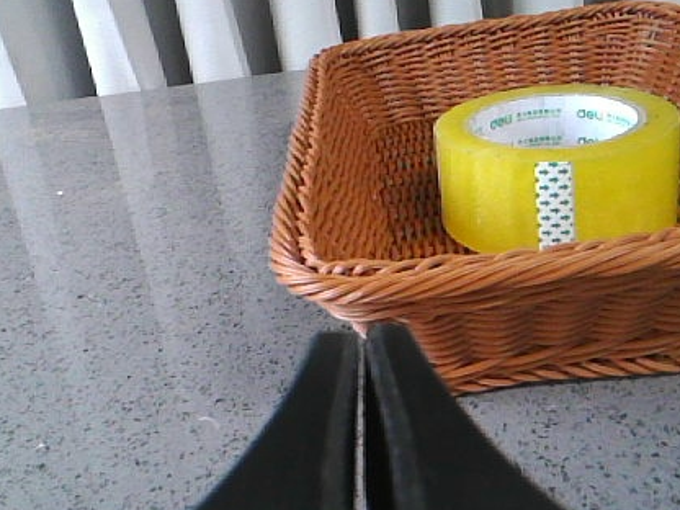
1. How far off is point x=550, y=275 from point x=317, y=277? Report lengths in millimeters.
It's about 70 mm.
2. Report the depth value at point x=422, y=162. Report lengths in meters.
0.469 m or so.
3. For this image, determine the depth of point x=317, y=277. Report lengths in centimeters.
Somewhere near 24.8 cm.
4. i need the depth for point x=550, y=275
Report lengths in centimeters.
I'd say 23.7 cm.
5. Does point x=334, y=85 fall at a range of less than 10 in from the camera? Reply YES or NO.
NO
